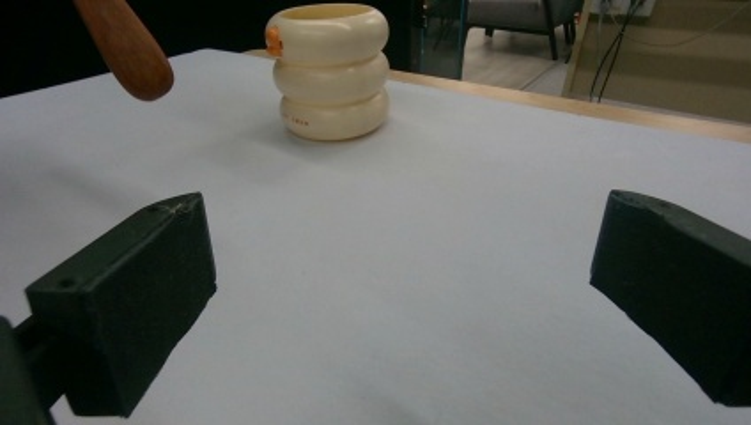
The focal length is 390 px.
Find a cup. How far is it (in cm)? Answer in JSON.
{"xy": [328, 71], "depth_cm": 30.5}
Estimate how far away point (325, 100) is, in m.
0.316
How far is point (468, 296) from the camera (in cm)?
19.3
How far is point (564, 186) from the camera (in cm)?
27.1
